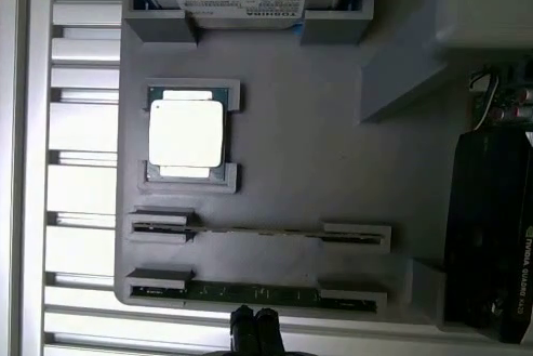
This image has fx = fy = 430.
Operator: Give me the depth of the square silver processor at (185,128).
1) 14.0 centimeters
2) 24.0 centimeters
3) 8.2 centimeters
4) 4.8 centimeters
Robot: 2) 24.0 centimeters
Operator: 9.9 centimeters of clearance, enough for the square silver processor at (185,128)?
1) Yes
2) No
Robot: 1) Yes
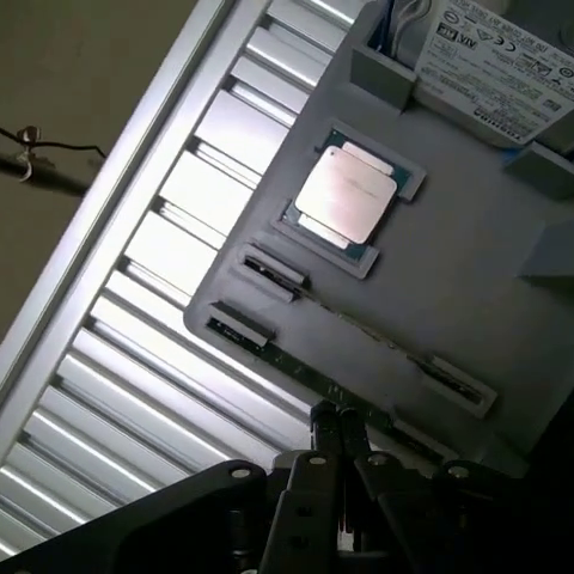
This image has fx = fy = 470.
Operator: Give me the depth of the grey parts holder at (366,340).
1) 13.5 centimeters
2) 25.1 centimeters
Robot: 2) 25.1 centimeters
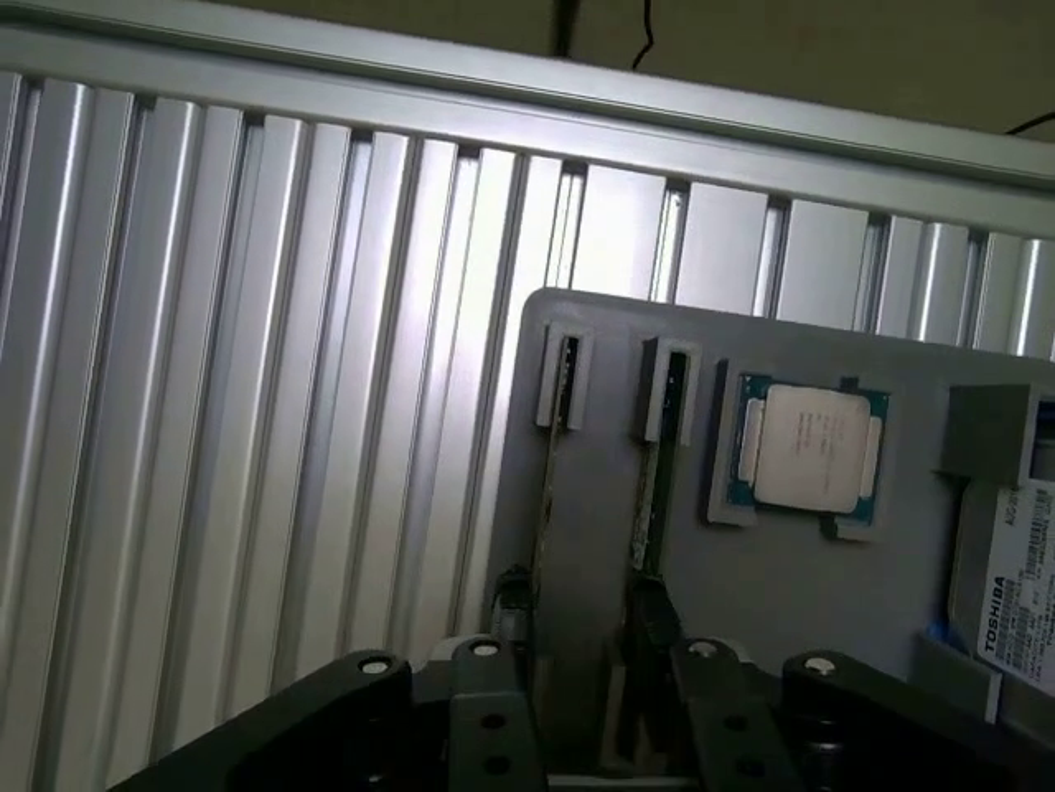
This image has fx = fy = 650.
Operator: Give me the depth of the processor chip at (808,441).
1) 106.9 centimeters
2) 48.9 centimeters
3) 22.3 centimeters
Robot: 3) 22.3 centimeters
